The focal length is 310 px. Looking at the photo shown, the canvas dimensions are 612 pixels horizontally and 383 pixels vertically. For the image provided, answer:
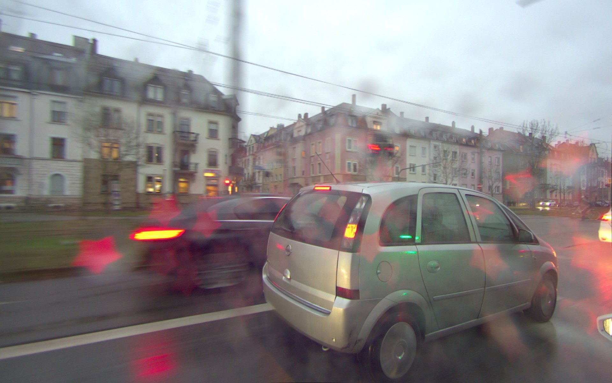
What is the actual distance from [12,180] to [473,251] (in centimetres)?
4560

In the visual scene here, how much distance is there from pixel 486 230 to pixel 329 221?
200cm

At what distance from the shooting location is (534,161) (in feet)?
125

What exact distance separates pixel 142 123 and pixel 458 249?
3909 centimetres

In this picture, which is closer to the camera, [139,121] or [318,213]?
[318,213]

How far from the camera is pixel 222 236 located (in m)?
4.66

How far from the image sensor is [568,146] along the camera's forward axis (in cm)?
4470

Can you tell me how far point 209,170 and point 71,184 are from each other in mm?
13949

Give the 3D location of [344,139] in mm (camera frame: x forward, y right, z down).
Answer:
(49385, 5670, -8120)

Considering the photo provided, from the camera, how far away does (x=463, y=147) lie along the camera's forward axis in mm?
64546

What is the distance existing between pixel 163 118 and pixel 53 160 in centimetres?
1133

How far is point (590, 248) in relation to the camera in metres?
8.88

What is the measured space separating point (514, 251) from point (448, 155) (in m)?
64.4

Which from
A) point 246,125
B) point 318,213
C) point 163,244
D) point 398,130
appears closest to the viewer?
point 318,213

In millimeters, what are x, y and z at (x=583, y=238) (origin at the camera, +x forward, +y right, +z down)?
(9044, 7926, 1242)

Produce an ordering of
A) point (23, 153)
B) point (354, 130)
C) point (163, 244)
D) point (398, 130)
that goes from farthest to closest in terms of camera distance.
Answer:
point (398, 130) → point (354, 130) → point (23, 153) → point (163, 244)

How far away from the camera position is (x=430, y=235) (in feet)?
8.83

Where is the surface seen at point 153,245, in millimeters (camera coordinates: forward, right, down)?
(4342, -2141, 685)

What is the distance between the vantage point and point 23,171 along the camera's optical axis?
30.3m

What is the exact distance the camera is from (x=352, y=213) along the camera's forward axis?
238cm

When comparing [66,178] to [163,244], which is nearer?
[163,244]

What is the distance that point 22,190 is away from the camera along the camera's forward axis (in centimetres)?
3028

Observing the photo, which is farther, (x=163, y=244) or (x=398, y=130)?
(x=398, y=130)
